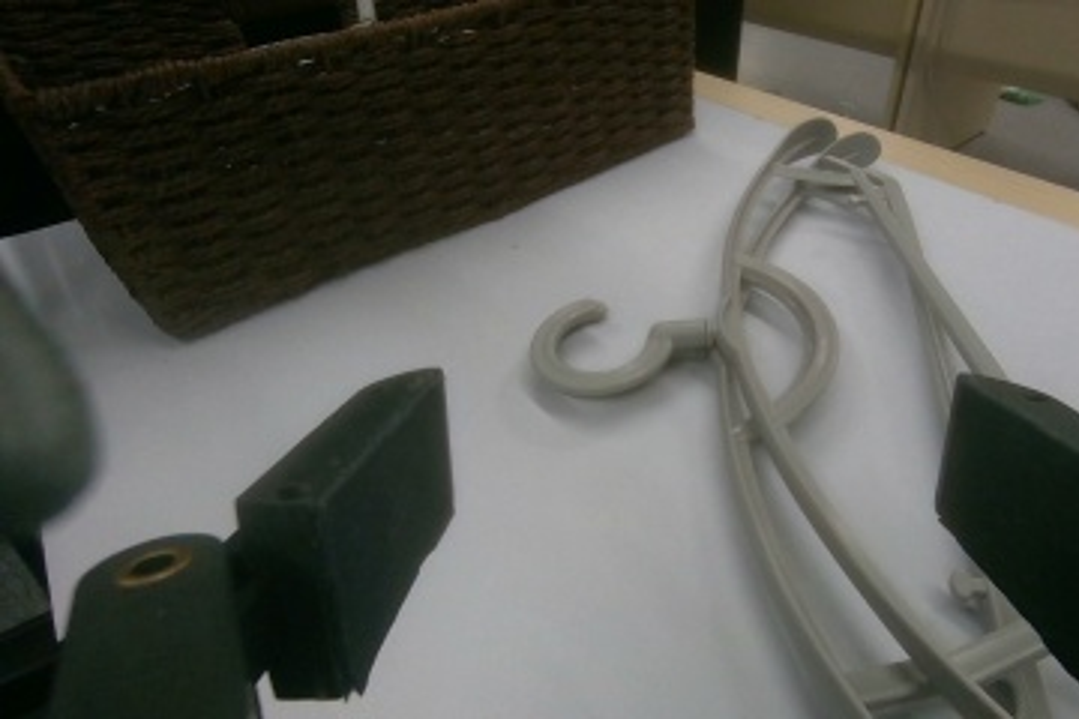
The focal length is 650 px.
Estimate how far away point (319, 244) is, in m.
0.348
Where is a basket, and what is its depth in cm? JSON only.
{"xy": [376, 136], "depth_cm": 34.2}
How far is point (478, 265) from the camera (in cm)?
37.2
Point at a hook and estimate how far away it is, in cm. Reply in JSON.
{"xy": [600, 352], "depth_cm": 31.0}
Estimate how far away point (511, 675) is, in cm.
19.8
